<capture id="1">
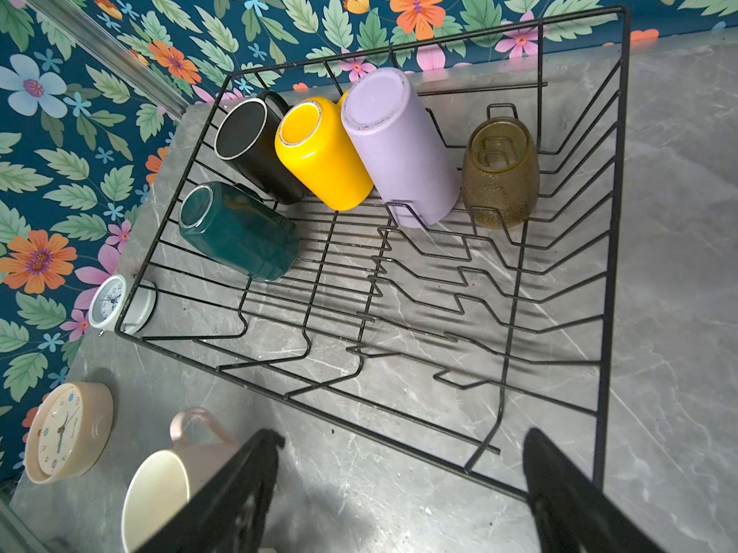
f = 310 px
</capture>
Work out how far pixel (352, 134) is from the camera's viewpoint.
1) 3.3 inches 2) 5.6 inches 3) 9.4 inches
3)
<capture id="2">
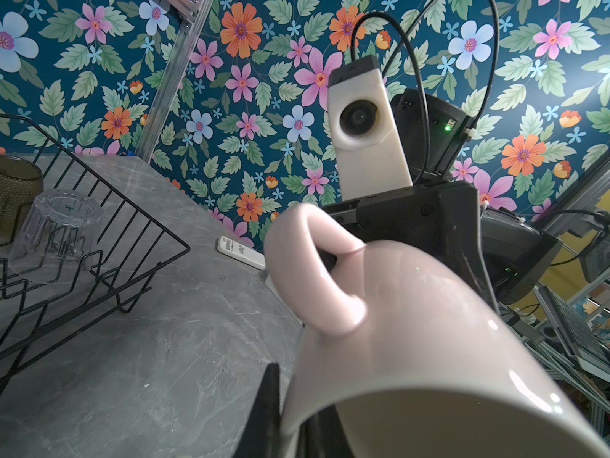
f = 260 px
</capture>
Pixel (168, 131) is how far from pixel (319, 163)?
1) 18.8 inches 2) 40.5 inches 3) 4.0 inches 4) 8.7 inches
1)
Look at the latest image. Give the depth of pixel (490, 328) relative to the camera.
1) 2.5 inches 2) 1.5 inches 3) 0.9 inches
1)
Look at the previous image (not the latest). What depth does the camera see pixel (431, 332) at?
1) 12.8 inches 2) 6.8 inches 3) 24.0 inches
1)
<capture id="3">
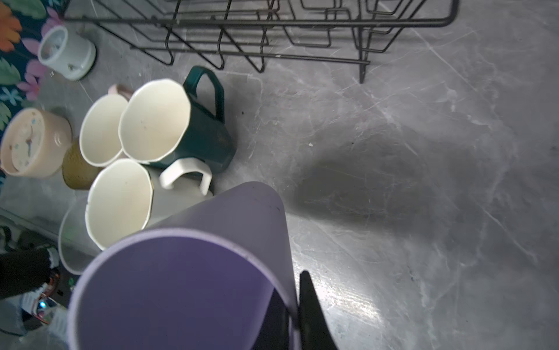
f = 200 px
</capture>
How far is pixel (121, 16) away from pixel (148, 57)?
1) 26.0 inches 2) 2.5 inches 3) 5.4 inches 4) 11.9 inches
3)
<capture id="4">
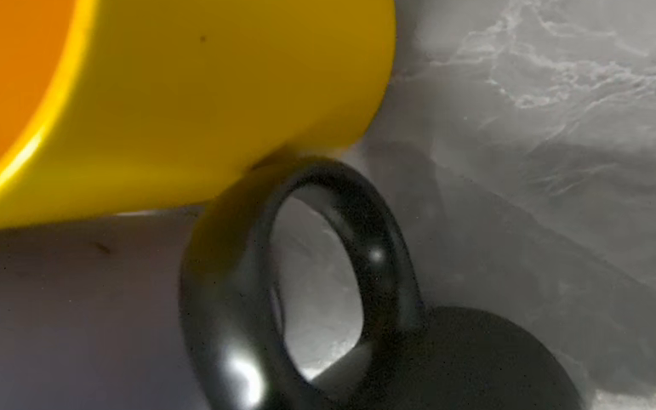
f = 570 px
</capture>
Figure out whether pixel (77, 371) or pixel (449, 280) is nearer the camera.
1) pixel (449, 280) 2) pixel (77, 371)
2)
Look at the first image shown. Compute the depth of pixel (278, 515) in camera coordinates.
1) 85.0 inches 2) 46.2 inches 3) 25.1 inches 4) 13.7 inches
4)
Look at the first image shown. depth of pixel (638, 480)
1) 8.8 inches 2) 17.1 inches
1)
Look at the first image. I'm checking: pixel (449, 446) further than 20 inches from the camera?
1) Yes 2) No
2)
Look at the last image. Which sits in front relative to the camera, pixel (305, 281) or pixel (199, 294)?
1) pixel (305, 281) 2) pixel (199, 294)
2)
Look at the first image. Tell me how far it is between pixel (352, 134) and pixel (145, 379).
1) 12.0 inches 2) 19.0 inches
2)
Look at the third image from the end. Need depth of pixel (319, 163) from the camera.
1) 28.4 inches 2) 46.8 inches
1)
